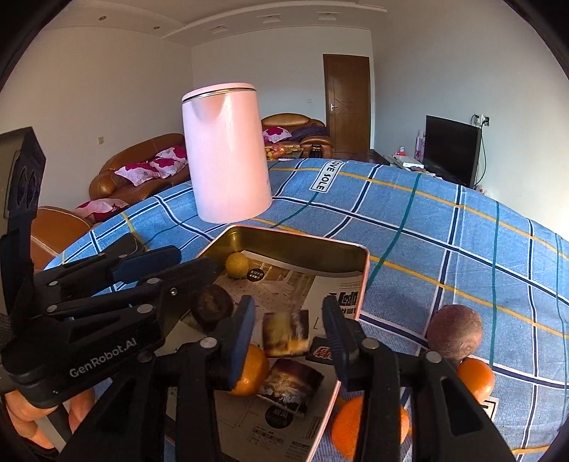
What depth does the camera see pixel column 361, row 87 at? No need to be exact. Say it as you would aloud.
ten feet
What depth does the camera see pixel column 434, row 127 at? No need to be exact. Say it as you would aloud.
four feet
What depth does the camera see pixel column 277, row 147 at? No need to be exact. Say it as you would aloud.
nine feet
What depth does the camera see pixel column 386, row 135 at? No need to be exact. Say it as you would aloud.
ten feet
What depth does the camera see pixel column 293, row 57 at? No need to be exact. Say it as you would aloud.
nine feet
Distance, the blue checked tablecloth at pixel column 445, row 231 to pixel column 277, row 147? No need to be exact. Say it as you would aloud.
nine feet
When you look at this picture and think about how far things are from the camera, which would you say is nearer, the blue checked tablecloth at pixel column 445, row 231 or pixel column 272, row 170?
the blue checked tablecloth at pixel column 445, row 231
